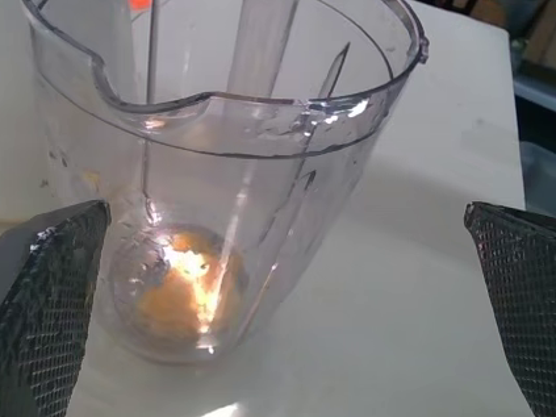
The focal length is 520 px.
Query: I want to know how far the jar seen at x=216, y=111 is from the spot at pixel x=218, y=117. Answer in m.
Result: 0.002 meters
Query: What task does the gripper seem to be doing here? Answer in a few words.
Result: Reaching to grasp a clear container
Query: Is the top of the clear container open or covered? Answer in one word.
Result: Open
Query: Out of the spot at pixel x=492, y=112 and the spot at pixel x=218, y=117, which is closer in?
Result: the spot at pixel x=218, y=117
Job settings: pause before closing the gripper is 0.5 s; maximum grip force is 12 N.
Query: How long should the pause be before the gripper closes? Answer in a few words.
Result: 0.5 s
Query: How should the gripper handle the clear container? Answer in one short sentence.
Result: Grip its wall firmly but gently so it does not slip or crack.
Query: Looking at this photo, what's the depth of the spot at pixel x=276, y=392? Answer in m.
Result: 0.267 meters
